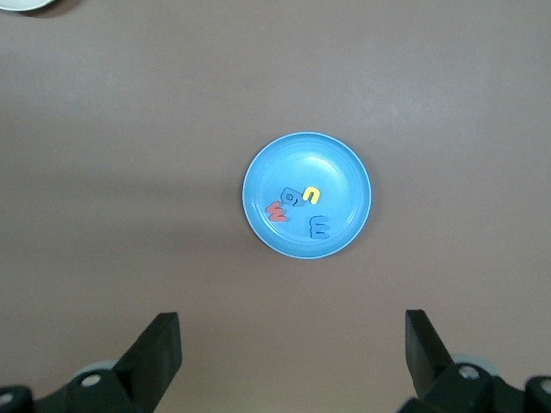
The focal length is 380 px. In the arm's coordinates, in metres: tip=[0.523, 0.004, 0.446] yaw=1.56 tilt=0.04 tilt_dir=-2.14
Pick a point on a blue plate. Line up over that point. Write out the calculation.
Blue plate: at (308, 196)
Going straight down, the gripper lands at: (317, 188)
Gap right in the image ≈ -0.016 m
Gap up in the image ≈ -0.013 m
Image right, in the arm's axes = (cos(yaw), sin(yaw)) = (cos(1.56), sin(1.56)) = (0.011, 1.000)
Image up, in the arm's axes = (-sin(yaw), cos(yaw)) = (-1.000, 0.011)
Move = gap right × image right + gap up × image up = -0.016 × (0.011, 1.000) + (-0.013) × (-1.000, 0.011) = (0.013, -0.016) m
Goal = tip + move = (0.523, 0.004) + (0.013, -0.016) = (0.536, -0.012) m
Length of the move = √(0.013² + (-0.016)²) = 0.021 m
Already lined up (within 0.02 m)? 0.021 ≥ 0.02, so no
